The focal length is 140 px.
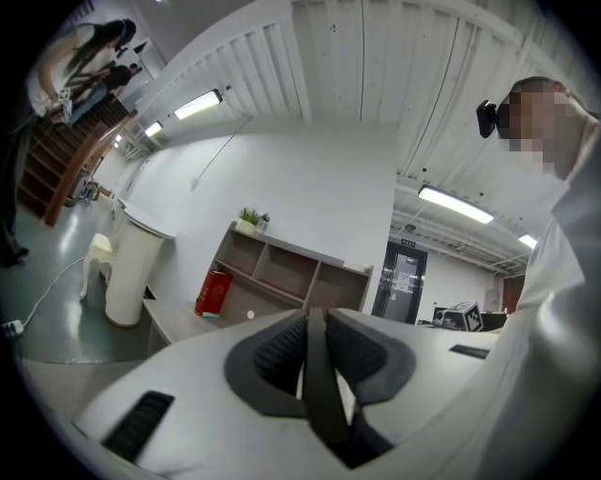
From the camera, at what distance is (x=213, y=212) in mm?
1114

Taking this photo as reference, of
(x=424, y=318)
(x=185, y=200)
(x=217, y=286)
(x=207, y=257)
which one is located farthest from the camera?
(x=424, y=318)

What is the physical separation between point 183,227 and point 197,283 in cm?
59.6

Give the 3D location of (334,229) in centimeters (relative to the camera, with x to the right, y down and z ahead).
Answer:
(20.8, -6.8, 86.5)

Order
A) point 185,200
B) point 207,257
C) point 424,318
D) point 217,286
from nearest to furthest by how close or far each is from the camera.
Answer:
point 217,286, point 207,257, point 185,200, point 424,318

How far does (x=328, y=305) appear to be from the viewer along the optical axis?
0.692 metres

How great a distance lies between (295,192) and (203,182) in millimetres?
1064

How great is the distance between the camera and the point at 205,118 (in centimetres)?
175.5

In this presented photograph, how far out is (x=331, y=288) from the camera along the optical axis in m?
0.719

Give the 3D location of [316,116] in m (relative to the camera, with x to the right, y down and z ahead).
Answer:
(0.172, -1.461, 1.373)

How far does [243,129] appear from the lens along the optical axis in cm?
157.9

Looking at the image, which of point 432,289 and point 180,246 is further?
point 432,289

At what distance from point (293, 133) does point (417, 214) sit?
8.111 feet

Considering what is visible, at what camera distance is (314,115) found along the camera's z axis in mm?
1339

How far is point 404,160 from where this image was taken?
1.404 metres

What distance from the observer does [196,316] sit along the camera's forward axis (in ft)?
2.121

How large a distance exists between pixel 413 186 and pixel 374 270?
161.8 cm

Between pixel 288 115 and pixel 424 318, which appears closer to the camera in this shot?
pixel 288 115

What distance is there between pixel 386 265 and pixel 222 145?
364.2 centimetres

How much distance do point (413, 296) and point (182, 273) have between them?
12.570 ft

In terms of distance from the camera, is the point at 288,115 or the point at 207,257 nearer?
the point at 207,257

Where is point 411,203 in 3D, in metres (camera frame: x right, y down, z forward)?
(1.921, -0.635, 2.059)

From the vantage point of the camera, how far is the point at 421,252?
2751mm
